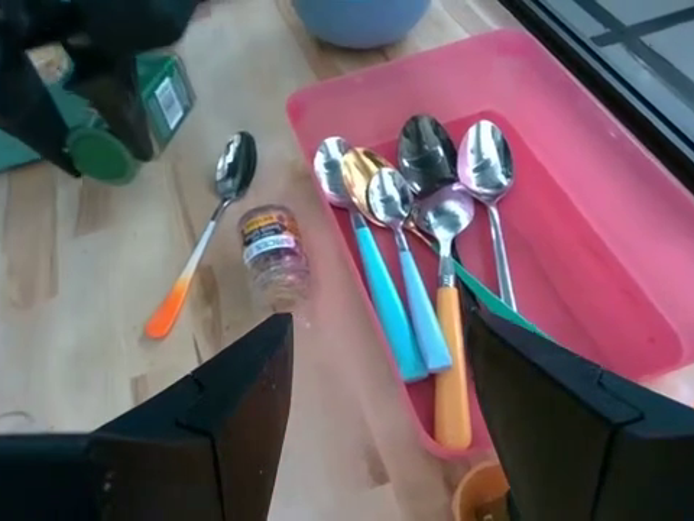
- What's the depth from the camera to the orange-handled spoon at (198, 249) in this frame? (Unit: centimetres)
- approximately 34.1 centimetres
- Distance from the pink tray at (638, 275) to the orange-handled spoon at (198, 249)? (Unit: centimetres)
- approximately 29.9 centimetres
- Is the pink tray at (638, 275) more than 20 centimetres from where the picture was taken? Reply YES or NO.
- YES
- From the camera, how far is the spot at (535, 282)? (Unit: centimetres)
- approximately 30.7 centimetres
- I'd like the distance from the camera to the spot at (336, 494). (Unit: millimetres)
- approximately 253 millimetres
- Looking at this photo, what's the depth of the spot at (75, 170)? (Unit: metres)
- approximately 0.294 metres
